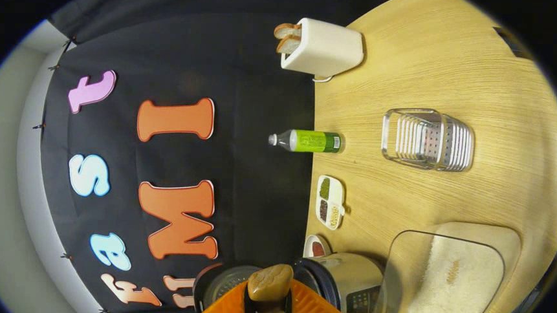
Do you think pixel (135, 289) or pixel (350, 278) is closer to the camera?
Pixel (350, 278)
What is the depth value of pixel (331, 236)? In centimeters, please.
Roughly 61.3 centimeters
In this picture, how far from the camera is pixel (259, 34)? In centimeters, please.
Roughly 73.1 centimeters
